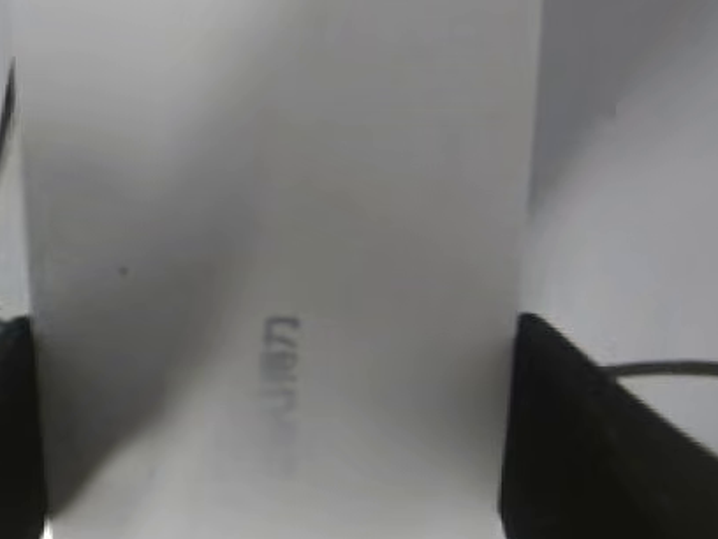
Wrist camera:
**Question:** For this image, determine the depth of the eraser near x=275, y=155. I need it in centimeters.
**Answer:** 10.0 centimeters

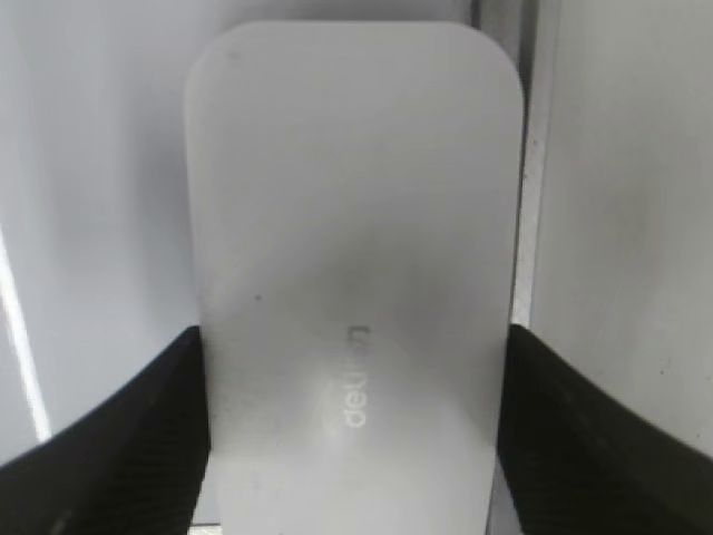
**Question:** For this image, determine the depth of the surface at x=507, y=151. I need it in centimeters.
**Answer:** 9.9 centimeters

